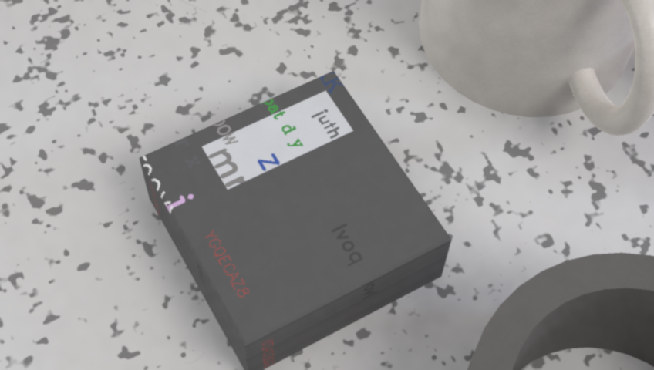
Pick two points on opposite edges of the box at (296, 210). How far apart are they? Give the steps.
Physical size ~ 8.1 cm
Edges: (244, 111), (354, 321)
Size in the image = sqrt((354 - 244)**2 + (321 - 111)**2) = 237 px
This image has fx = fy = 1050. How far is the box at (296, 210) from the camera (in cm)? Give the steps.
Depth = focal length * physical size / size in the image = 1050 * 8.1 / 237 = 35.9 cm
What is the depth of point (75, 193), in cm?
37.6
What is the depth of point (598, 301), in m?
0.32
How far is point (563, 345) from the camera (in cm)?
34.6
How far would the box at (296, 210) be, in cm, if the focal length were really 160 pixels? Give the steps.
Depth = focal length * physical size / size in the image = 160 * 8.1 / 237 = 5.5 cm
